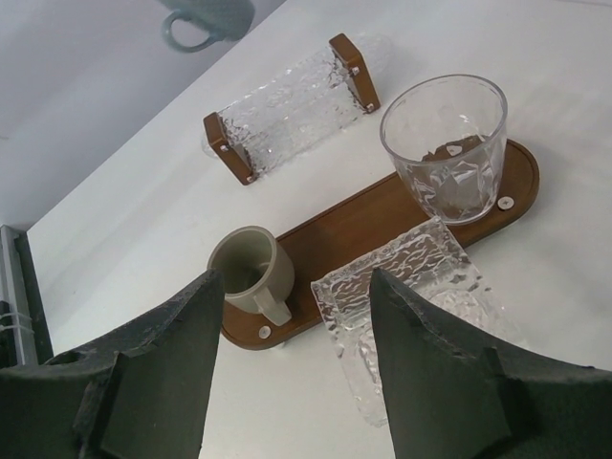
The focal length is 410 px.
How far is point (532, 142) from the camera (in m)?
0.371
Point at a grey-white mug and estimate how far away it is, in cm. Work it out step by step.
Position in the image: (251, 260)
Opposite edges: (228, 235), (286, 321)
Size in the image = sqrt((286 - 228)^2 + (321 - 235)^2) = 104 px
Physical size: about 8.9 cm
Distance from the camera = focal length * physical size / size in the image = 410 * 8.9 / 104 = 35.1 cm
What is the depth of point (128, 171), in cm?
65.7
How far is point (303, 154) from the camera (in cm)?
49.5
